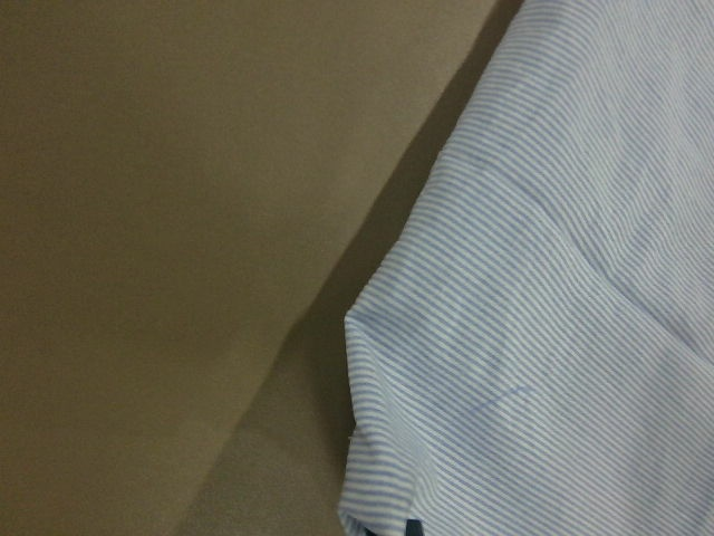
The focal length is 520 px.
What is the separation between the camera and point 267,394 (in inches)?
6.65

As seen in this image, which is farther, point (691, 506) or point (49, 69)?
point (691, 506)

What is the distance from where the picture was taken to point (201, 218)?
0.520 feet

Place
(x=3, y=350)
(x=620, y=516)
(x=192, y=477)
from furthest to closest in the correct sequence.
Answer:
(x=620, y=516), (x=192, y=477), (x=3, y=350)

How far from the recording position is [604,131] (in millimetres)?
201

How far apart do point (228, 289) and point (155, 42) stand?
76mm

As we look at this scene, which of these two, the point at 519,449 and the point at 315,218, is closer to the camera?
the point at 315,218

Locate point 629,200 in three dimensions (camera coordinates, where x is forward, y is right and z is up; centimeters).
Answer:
(20.8, 10.9, 2.8)

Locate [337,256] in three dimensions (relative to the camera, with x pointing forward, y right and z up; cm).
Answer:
(17.5, -0.7, 0.5)

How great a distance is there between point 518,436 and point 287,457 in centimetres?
8.5

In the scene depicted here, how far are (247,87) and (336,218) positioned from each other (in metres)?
0.049

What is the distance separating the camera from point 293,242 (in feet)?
0.555

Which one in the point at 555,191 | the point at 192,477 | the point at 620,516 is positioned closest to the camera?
the point at 192,477

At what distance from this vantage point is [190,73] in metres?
0.155

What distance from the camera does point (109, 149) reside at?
148mm

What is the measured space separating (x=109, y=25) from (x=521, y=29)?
0.451 feet

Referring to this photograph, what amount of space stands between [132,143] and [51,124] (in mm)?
21

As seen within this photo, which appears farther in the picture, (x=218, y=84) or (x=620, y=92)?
(x=620, y=92)

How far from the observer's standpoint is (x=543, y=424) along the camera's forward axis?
7.81 inches

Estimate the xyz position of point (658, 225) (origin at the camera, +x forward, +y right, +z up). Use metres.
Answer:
(0.216, 0.125, 0.019)

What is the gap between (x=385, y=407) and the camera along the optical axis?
16.0 centimetres

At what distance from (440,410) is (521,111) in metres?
0.110

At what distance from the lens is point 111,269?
15.0 centimetres
